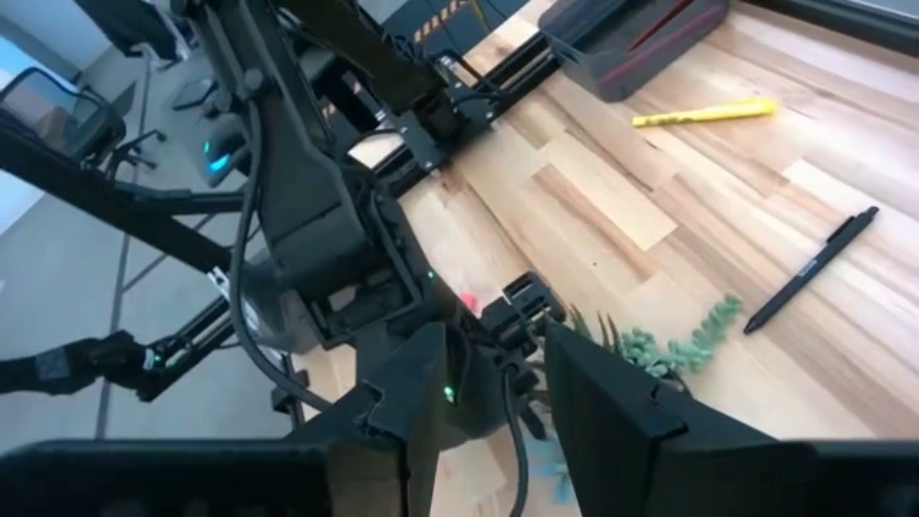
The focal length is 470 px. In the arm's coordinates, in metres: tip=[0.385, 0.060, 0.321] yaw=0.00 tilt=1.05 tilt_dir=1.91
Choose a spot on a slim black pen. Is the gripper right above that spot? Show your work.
Slim black pen: pixel (856, 223)
Where the gripper would land: (692, 503)
Offset right in the picture ≈ 0.178 m
Offset up in the picture ≈ 0.193 m
Picture right, in the arm's axes = (cos(yaw), sin(yaw)) = (cos(0.00), sin(0.00)) = (1.000, 0.000)
Picture up, in the arm's axes = (-sin(yaw), cos(yaw)) = (0.000, 1.000)
Move = offset right * picture right + offset up * picture up = 0.178 * (1.000, 0.000) + 0.193 * (0.000, 1.000) = (0.178, 0.193) m
Goal = tip + move = (0.385, 0.060) + (0.178, 0.193) = (0.563, 0.253) m
Distance to move = sqrt(0.178^2 + 0.193^2) = 0.263 m
Lined up (within 0.02 m)? 0.263 >= 0.02, so no
